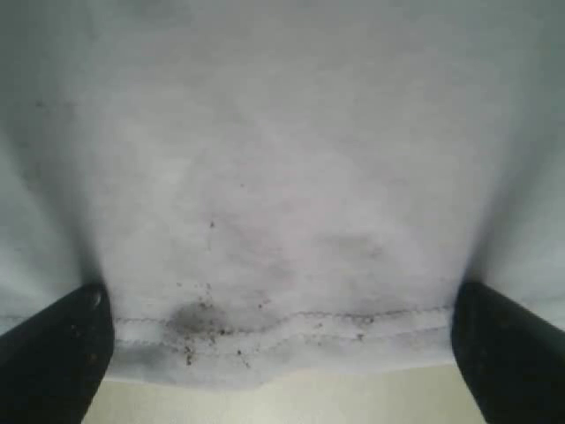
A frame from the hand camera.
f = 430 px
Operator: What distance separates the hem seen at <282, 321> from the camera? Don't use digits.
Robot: Twelve centimetres
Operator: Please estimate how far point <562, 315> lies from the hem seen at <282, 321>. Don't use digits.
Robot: Eight centimetres
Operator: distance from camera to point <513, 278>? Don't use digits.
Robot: Eleven centimetres
